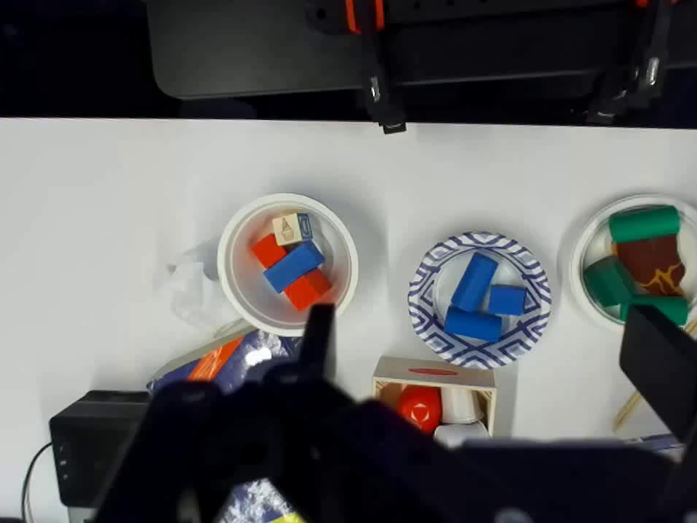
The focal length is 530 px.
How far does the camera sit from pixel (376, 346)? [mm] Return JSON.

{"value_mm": 634}

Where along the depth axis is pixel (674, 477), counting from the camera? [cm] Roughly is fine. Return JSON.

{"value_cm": 7}

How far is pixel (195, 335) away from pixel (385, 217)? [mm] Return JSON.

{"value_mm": 279}

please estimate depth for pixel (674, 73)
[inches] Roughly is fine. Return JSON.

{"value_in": 47}

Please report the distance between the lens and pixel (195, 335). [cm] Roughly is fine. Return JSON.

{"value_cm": 67}

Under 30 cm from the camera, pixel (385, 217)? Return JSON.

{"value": false}

